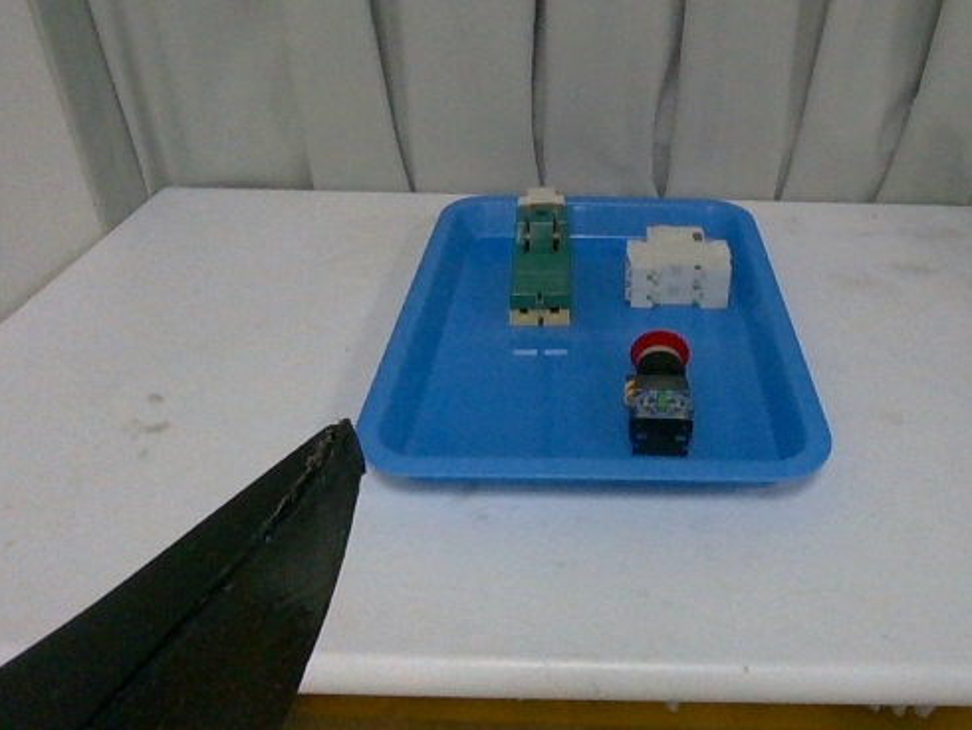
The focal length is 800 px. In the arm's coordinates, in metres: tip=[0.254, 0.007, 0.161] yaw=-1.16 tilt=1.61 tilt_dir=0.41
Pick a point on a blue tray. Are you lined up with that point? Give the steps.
Blue tray: at (477, 397)
Going straight down, the gripper lands: below the picture
Offset right in the picture ≈ -0.079 m
Offset up in the picture ≈ 0.325 m
Picture right, in the arm's axes = (cos(yaw), sin(yaw)) = (cos(-1.16), sin(-1.16)) = (0.399, -0.917)
Picture up, in the arm's axes = (-sin(yaw), cos(yaw)) = (0.917, 0.399)
Move = offset right × picture right + offset up × picture up = -0.079 × (0.399, -0.917) + 0.325 × (0.917, 0.399) = (0.267, 0.202) m
Target = tip + move = (0.254, 0.007) + (0.267, 0.202) = (0.521, 0.209) m
Distance to move = √(0.267² + 0.202²) = 0.335 m
Lined up (within 0.02 m)? 0.335 ≥ 0.02, so no
